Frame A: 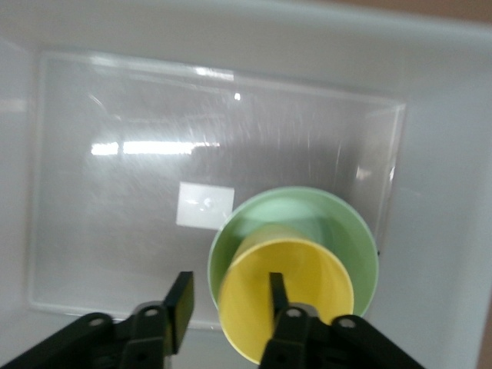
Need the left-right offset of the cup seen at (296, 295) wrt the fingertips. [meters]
right 0.048 metres
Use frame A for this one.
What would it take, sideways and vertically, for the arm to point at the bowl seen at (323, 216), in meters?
right 0.072 metres / up 0.031 metres
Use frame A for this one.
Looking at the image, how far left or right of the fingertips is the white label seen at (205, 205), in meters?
left 0.025 metres
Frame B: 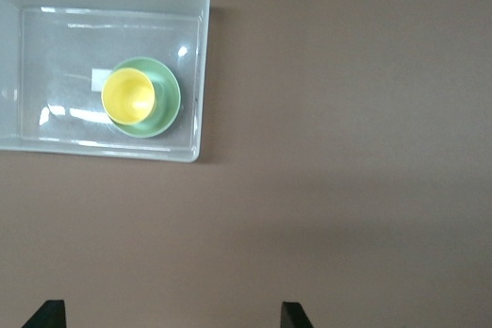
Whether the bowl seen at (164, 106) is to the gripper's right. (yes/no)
no
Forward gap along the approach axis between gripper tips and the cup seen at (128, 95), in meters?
0.367 metres
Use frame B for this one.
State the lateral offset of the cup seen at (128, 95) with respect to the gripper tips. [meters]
left 0.086 metres
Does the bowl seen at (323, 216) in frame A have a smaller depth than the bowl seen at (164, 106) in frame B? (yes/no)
yes
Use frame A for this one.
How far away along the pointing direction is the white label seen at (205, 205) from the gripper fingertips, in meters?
0.088 metres
